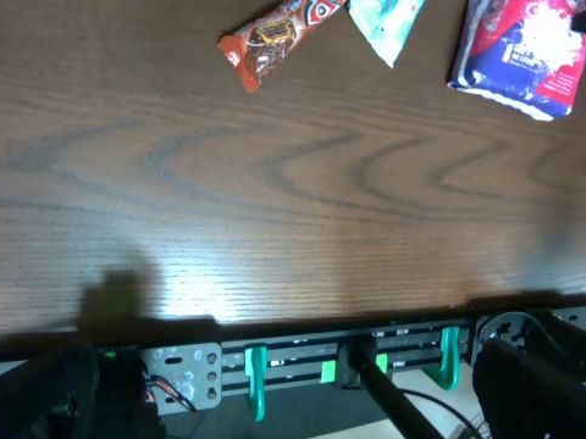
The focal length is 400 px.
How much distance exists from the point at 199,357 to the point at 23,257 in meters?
0.178

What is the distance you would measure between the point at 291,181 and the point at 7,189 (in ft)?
0.815

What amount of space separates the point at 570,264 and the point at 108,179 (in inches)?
22.73

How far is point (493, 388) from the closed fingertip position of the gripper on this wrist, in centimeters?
4.9

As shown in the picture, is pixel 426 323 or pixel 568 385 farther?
pixel 426 323

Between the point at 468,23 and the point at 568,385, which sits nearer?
the point at 568,385

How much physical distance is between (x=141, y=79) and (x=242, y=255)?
0.609ft

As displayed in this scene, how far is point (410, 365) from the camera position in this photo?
46.0 cm

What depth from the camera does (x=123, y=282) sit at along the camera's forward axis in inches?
14.39

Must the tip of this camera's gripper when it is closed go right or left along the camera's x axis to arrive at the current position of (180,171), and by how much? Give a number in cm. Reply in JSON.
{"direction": "left", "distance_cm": 10.1}

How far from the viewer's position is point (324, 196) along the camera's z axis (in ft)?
1.349

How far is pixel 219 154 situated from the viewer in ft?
1.220

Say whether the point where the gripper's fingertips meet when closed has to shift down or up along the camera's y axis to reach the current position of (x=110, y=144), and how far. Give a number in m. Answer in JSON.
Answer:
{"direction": "up", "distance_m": 0.100}

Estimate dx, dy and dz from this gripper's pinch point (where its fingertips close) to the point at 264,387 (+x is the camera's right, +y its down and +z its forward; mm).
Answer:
(-27, 140, 313)

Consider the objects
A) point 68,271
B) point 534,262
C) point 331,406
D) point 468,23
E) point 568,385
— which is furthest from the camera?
point 534,262

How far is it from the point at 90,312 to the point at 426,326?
0.353m

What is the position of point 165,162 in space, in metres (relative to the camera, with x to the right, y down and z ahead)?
(-0.116, -0.052, 0.359)

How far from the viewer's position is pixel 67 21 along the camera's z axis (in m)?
0.317

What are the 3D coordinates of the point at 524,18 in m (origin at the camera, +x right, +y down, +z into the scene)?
(0.220, -0.191, 0.378)

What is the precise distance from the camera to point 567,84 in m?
0.409

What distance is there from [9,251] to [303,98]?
0.298m

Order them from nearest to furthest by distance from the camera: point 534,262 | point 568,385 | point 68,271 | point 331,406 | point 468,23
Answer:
point 568,385
point 68,271
point 468,23
point 331,406
point 534,262

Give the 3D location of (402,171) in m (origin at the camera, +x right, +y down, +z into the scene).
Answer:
(0.118, -0.052, 0.433)

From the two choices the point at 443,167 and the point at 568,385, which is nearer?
the point at 568,385

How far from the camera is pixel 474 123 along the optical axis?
0.451 meters

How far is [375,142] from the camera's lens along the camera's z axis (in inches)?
16.44

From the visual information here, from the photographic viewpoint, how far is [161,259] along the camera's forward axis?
0.373 metres
